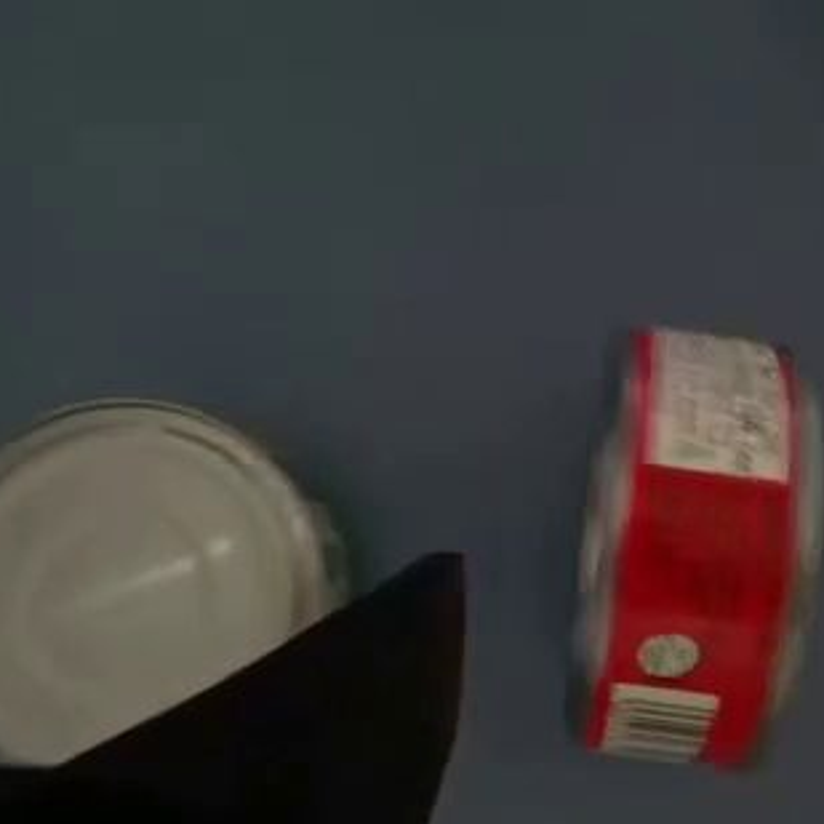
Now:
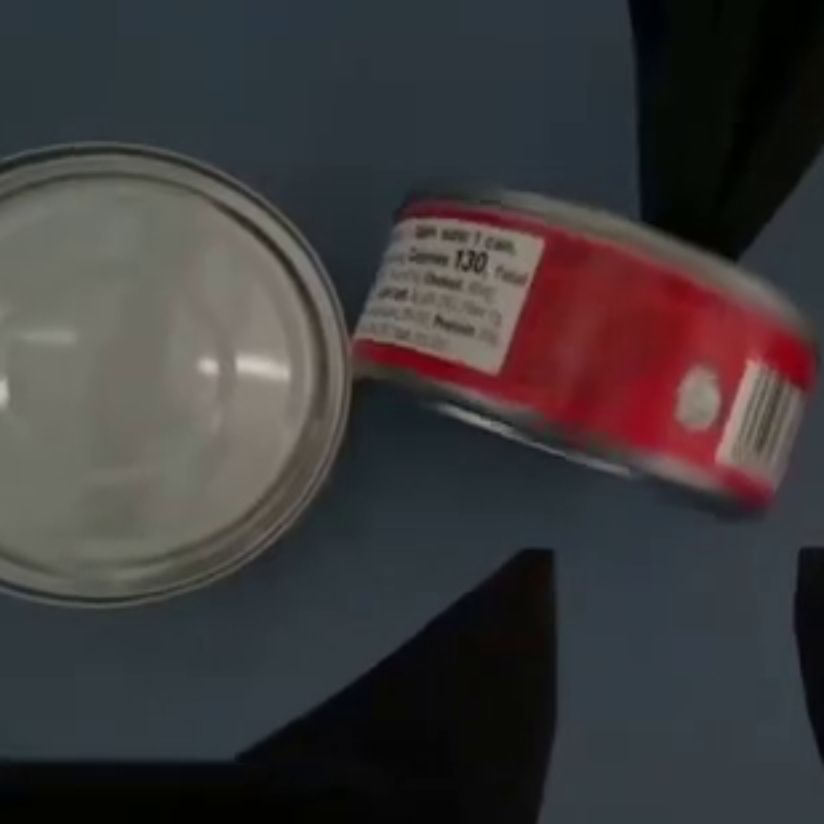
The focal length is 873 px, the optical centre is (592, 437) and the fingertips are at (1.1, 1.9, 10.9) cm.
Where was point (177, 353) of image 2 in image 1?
[159, 565]
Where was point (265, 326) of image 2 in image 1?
[218, 508]
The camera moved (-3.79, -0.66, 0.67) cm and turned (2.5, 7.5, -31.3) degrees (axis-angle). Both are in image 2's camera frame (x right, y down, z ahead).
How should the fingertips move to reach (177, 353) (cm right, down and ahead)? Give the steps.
Same point in image 1: (159, 565)
Lens distortion: small
With the camera's turn undone = (159, 565) rotated by (-2.5, -7.5, 31.3) degrees = (-4, 317)
Shift in x = -4 - 177 = -181 px
Pixels from centre = -4 - 592 = -596 px
Depth = (focal length * move right - pixels from centre * move ahead) / shift = (873 * (-3.79) - (-596) * 0.67) / (-181) = (-3308.67 - (-399.32)) / (-181) = -2909.35 / (-181) = 16.1 cm
Right of the camera = (x - centre x) * depth / focal length = (177 - 592) * 16.1 / 873 = -7.7 cm
Down from the camera = (y - centre y) * depth / focal length = (353 - 437) * 16.1 / 873 = -1.5 cm
Offset = (right, down, depth) - fingertips = (-7.7, -1.5, 16.1) - (1.1, 1.9, 10.9) = (-8.8, -3.4, 5.2) cm
If I closed now, would that point be between the fingertips? no
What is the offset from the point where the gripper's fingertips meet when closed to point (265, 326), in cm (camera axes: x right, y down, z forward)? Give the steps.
Same point in image 1: (218, 508)
Lens distortion: small
With the camera's turn undone = (218, 508) rotated by (-2.5, -7.5, 31.3) degrees = (88, 300)
Shift in x = 88 - 265 = -177 px
Pixels from centre = 88 - 592 = -504 px
Depth = (focal length * move right - pixels from centre * move ahead) / shift = (873 * (-3.79) - (-504) * 0.67) / (-177) = (-3308.67 - (-337.68)) / (-177) = -2970.99 / (-177) = 16.8 cm
Right of the camera = (x - centre x) * depth / focal length = (265 - 592) * 16.8 / 873 = -6.3 cm
Down from the camera = (y - centre y) * depth / focal length = (326 - 437) * 16.8 / 873 = -2.1 cm
Offset = (right, down, depth) - fingertips = (-6.3, -2.1, 16.8) - (1.1, 1.9, 10.9) = (-7.4, -4.0, 5.9) cm
If I closed now, would that point be between the fingertips? no
